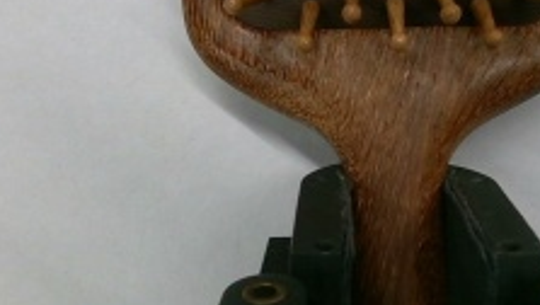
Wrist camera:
<question>depth of pixel (480,277)</question>
<answer>Close to 6.8 cm.</answer>
<question>Which one is deeper in the image, pixel (468,83) or pixel (122,27)?</question>
<answer>It would be pixel (122,27).</answer>
<question>What is the distance between the camera and pixel (42,153)?</question>
<answer>12.1 cm or so.</answer>
<question>i need the depth for pixel (168,30)</question>
<answer>That's 12.2 cm.</answer>
<question>Is pixel (15,282) farther from the camera than pixel (492,90), or is it the other way around?</question>
<answer>Pixel (15,282), it's more distant.</answer>
<question>Taking depth into account, what's the distance between pixel (468,83) and pixel (42,153)?</question>
<answer>Looks like 9.0 cm.</answer>
